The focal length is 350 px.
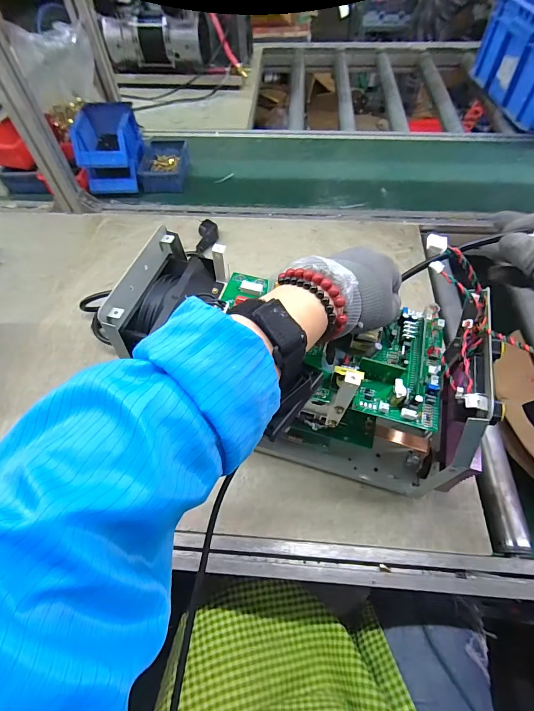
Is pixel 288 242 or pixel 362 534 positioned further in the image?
pixel 288 242

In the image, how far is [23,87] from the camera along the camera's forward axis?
1.920 feet

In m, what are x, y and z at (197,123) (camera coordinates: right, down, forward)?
(-0.190, -0.635, 0.952)

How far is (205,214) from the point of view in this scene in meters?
0.75

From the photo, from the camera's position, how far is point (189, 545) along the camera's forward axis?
0.42 m

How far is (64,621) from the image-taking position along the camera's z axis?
13.4 cm

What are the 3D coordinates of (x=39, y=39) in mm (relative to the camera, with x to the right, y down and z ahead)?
(-479, -667, 734)

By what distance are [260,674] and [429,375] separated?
475 mm

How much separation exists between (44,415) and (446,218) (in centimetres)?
80.7

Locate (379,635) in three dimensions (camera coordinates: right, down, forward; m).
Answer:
(0.166, 0.412, 0.512)

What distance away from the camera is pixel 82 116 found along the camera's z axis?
2.472 feet

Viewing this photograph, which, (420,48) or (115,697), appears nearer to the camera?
(115,697)

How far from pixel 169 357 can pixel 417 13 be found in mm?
2606

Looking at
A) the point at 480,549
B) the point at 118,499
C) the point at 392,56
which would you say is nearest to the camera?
the point at 118,499

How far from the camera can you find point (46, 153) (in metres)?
0.66

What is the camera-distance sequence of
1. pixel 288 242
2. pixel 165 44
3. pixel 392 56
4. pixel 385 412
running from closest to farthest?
pixel 385 412 < pixel 288 242 < pixel 165 44 < pixel 392 56

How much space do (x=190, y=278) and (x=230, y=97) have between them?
0.94 meters

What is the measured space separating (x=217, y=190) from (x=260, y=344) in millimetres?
722

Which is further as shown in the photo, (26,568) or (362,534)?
(362,534)

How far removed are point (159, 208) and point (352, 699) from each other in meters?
0.91

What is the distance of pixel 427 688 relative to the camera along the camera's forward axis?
44.0cm

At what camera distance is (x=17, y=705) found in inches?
4.13

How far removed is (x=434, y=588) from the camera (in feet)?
1.30
